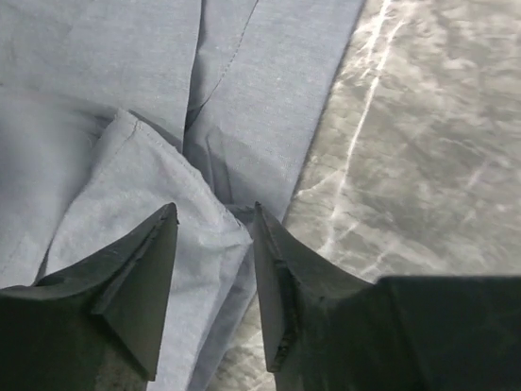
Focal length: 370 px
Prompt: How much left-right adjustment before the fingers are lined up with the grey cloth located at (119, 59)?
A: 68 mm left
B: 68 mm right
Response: A

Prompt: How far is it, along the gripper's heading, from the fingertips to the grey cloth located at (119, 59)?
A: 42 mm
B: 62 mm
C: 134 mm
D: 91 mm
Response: C

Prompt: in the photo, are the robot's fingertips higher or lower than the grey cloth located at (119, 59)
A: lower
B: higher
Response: A

